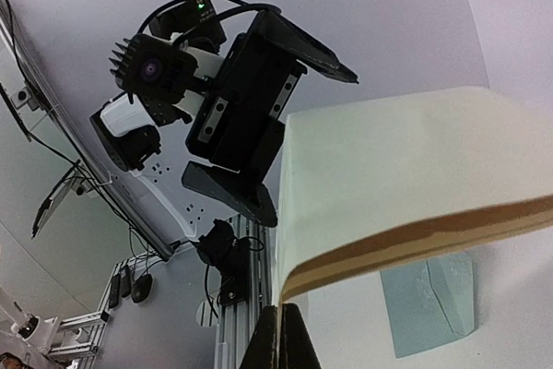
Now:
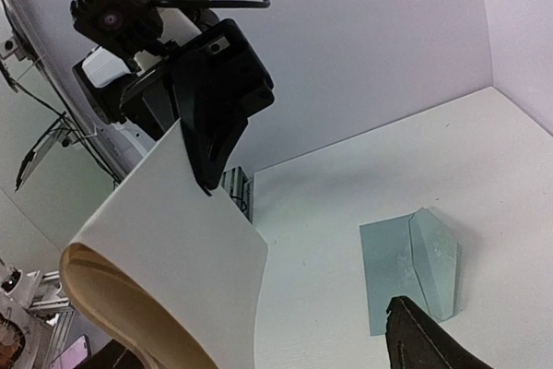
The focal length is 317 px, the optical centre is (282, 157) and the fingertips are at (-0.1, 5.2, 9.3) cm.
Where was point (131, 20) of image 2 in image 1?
[170, 65]
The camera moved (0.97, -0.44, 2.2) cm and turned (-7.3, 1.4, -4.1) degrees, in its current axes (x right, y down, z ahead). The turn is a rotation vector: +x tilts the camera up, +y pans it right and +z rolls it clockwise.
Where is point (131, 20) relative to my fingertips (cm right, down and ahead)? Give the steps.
In image 1: (170, 65)
Lens distortion: too large to triangulate
Depth ≈ 15.5 cm
Right of the camera ≈ -8.6 cm
Down from the camera ≈ -7.8 cm
Offset = (right, down, depth) − fingertips = (-8.6, -7.8, 15.5) − (-0.1, 5.2, 9.3) = (-8.5, -13.0, 6.2) cm
If I closed now, would that point be between the fingertips? no
